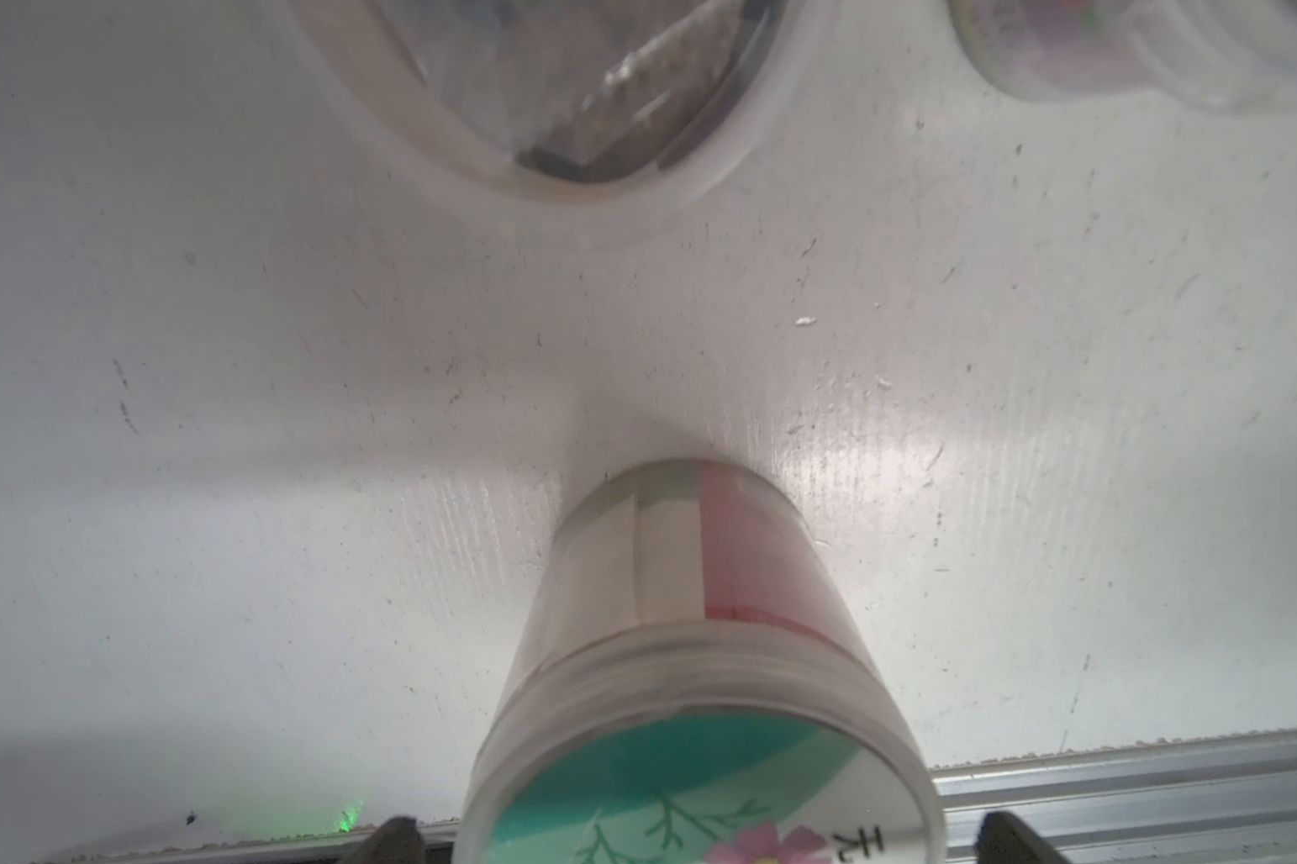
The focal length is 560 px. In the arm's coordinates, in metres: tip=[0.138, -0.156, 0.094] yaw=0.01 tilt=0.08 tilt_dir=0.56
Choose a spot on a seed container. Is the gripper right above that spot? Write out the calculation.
Seed container: pixel (697, 753)
Spot straight below the gripper: (668, 822)
Gap right in the image ≈ 0.004 m
Gap up in the image ≈ 0.020 m
Image right, in the arm's axes = (cos(yaw), sin(yaw)) = (cos(0.01), sin(0.01)) = (1.000, 0.010)
Image up, in the arm's axes = (-sin(yaw), cos(yaw)) = (-0.010, 1.000)
Move = gap right * image right + gap up * image up = 0.004 * (1.000, 0.010) + 0.020 * (-0.010, 1.000) = (0.004, 0.020) m
Target = tip + move = (0.138, -0.156) + (0.004, 0.020) = (0.142, -0.136) m
Distance to move = sqrt(0.004^2 + 0.020^2) = 0.02040 m
Lined up (within 0.02 m)? 0.02040 >= 0.02, so no
